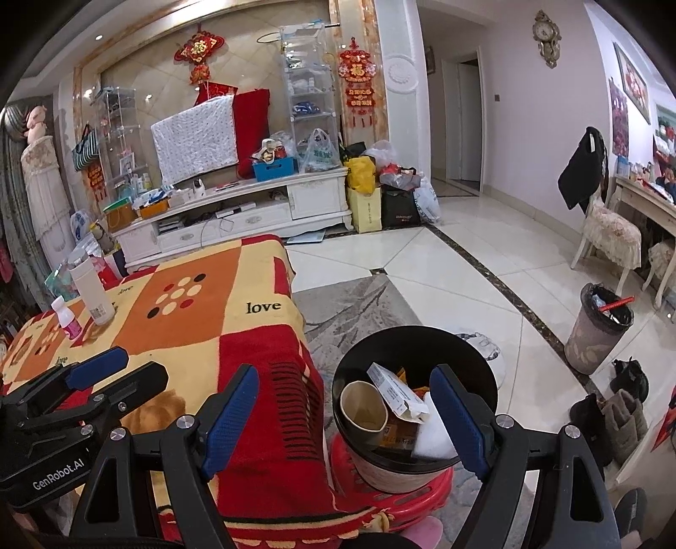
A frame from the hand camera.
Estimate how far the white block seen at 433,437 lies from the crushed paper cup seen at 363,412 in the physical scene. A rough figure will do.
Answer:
My estimate is 11 cm.
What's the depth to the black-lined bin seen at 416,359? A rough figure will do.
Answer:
Looks like 38 cm.
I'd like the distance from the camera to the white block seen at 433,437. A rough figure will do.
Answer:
It's about 26 cm away.
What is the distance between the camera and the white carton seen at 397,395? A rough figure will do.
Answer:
Maybe 29 cm.
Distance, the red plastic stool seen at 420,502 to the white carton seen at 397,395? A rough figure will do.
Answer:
About 27 cm apart.
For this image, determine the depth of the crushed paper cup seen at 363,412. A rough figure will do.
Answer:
Somewhere near 34 cm.
